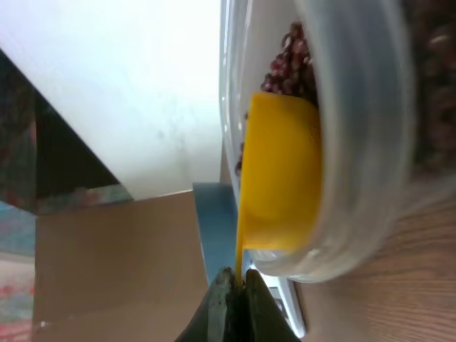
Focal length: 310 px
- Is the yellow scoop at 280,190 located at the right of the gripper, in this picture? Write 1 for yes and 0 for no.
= 1
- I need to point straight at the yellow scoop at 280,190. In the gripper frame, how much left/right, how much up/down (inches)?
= right: 0.5, then up: 0.9
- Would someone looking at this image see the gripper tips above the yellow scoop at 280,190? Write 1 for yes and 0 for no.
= 0
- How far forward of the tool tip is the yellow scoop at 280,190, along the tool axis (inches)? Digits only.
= 0.7
